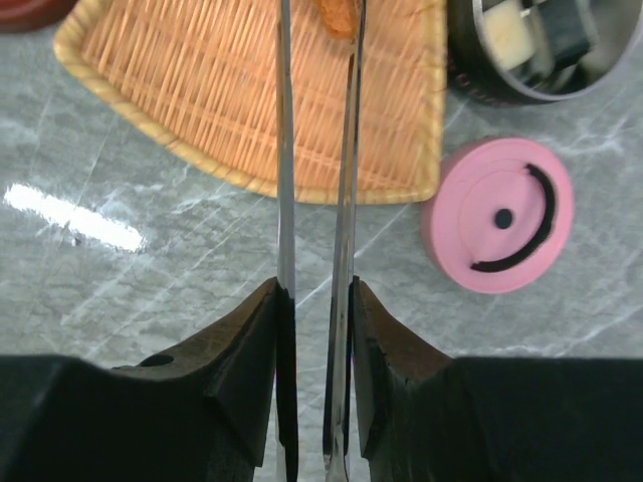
what depth is point (x=379, y=229) at
about 12.0 inches
Estimate how far from the lens point (x=216, y=278) is.
about 11.3 inches
Say the depth of point (x=518, y=204).
about 12.0 inches
What is the distance between point (x=568, y=302) and point (x=518, y=204), measured point to point?
about 4.9 inches
